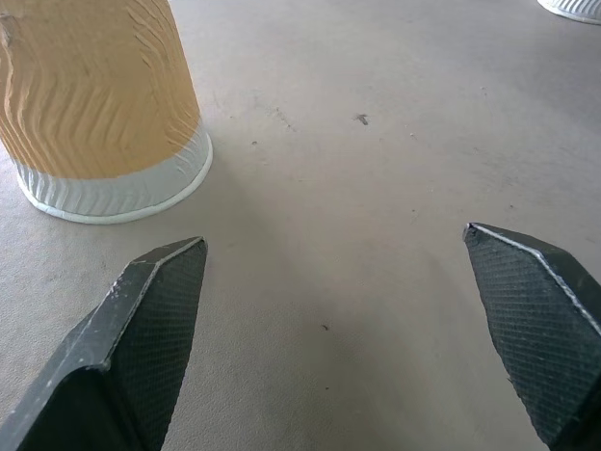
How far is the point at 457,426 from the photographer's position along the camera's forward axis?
93 millimetres

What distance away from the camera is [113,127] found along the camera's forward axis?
122 millimetres

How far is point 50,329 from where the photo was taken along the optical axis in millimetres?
108

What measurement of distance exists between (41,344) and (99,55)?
8.3 centimetres

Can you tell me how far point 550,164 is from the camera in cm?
16.2

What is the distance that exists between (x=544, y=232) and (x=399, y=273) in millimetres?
60

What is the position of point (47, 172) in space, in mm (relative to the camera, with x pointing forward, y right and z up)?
(132, -88, 18)

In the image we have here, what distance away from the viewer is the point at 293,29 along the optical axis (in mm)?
237

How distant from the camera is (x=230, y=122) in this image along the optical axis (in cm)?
17.6

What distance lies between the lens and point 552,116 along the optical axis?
18.7 centimetres

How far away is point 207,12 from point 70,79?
177mm

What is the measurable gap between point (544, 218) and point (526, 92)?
9.5 cm

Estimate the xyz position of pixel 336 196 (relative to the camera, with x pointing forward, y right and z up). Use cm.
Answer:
(14.5, 1.4, 1.1)

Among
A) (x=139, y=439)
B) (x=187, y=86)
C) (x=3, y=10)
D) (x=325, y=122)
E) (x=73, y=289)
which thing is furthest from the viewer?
(x=325, y=122)

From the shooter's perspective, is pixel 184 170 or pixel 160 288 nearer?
pixel 160 288

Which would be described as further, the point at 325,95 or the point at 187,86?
the point at 325,95

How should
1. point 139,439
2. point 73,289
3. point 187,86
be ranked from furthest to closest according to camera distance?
1. point 187,86
2. point 73,289
3. point 139,439

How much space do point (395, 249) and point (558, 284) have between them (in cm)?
6.4

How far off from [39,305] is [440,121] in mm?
175

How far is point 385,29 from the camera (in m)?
0.243

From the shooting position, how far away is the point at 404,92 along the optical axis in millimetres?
195

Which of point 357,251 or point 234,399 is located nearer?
point 234,399

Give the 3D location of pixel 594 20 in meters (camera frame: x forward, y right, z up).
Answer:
(0.266, 0.209, 0.146)
